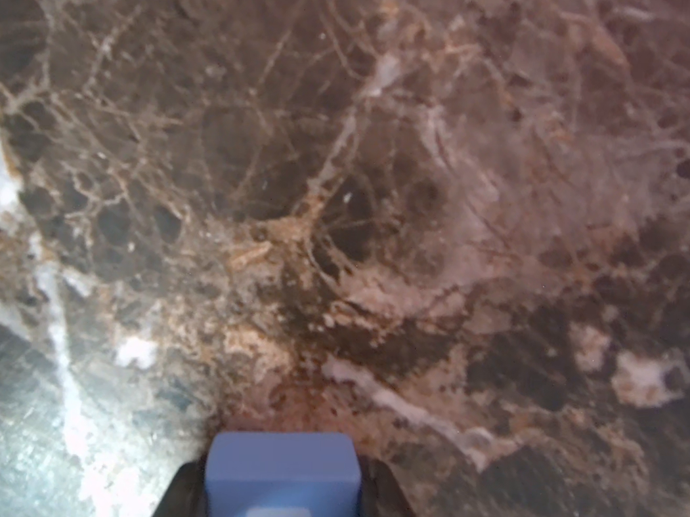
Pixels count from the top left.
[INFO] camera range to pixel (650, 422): 11.1 cm
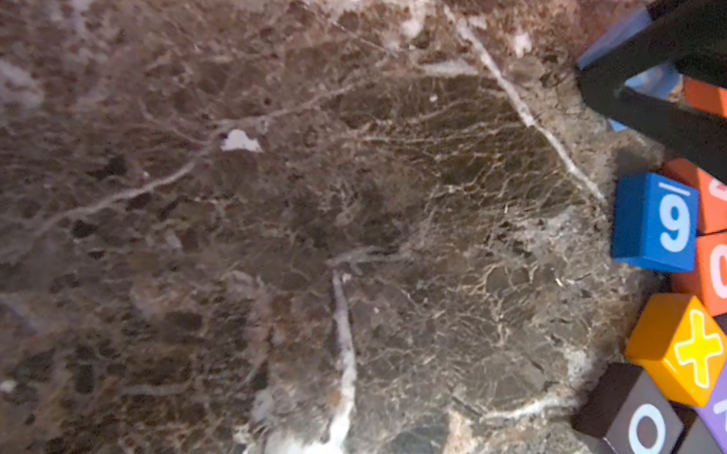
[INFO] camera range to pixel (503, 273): 16.0 cm
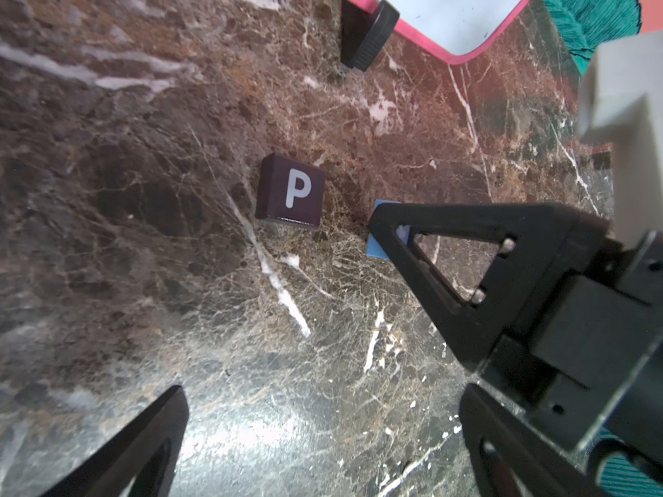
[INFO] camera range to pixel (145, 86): 10.8 cm
